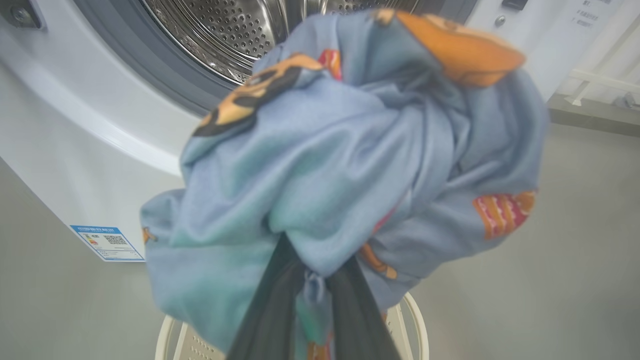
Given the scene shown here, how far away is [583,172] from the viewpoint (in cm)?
92.3

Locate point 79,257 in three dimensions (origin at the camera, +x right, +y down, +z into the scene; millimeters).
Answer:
(-432, 139, 417)

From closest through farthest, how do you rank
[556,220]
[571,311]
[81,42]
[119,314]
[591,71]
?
[81,42]
[119,314]
[571,311]
[556,220]
[591,71]

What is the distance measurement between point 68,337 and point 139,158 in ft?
1.055

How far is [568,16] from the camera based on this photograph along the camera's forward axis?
0.667ft

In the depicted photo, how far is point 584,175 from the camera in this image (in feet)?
2.980

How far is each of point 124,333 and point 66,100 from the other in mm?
339

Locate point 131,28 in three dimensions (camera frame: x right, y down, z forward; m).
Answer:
(-0.156, -0.126, 0.202)

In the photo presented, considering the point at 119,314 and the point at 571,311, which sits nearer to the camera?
the point at 119,314

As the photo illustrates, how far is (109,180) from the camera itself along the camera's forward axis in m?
0.279

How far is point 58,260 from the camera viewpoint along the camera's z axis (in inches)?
16.00

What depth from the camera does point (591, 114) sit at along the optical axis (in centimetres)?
122.6

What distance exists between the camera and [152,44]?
0.222 metres

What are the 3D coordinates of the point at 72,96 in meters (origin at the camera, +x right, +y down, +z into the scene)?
(-0.230, -0.078, 0.222)

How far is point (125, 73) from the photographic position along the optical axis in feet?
0.726

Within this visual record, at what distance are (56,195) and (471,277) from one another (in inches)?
28.37

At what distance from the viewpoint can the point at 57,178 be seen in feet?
0.882

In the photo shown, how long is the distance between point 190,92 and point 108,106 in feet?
0.269

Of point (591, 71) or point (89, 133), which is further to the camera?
point (591, 71)

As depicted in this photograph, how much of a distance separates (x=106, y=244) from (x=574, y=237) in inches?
43.14

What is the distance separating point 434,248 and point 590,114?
1811 millimetres

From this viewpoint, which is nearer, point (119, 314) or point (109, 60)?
point (109, 60)

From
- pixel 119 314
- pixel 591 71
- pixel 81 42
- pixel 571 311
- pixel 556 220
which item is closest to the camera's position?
pixel 81 42
